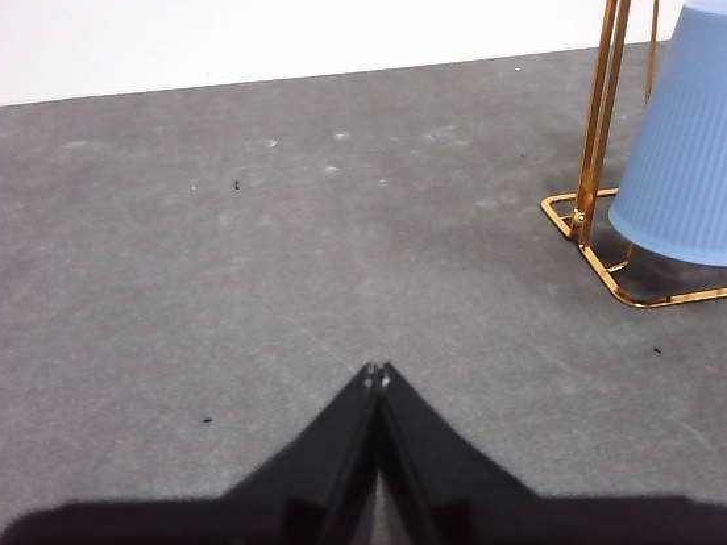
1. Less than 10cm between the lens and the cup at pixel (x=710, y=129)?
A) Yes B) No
B
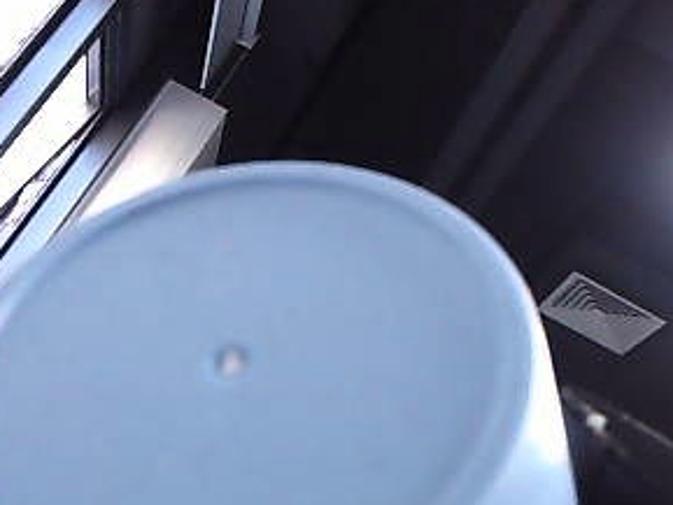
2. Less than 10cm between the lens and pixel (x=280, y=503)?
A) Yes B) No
A
